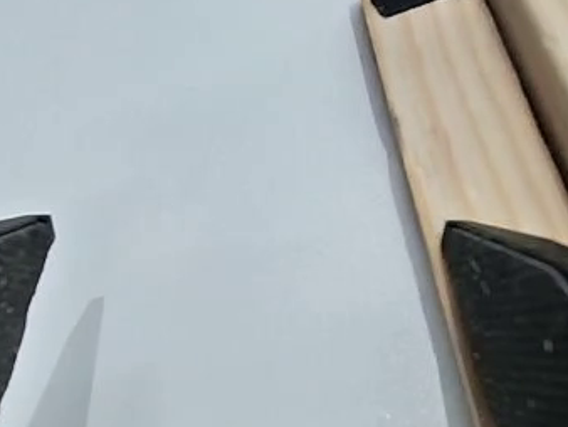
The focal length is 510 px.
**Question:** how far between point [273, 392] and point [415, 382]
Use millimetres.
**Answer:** Roughly 31 millimetres.

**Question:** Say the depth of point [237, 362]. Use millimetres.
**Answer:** Roughly 117 millimetres.

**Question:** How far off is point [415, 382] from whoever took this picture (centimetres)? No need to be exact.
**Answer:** Roughly 11 centimetres.

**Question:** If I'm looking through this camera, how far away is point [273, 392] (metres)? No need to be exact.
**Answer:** Roughly 0.11 metres.

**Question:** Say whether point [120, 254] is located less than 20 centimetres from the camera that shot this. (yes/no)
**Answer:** Yes.

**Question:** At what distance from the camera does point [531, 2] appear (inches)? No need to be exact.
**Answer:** Roughly 5 inches.

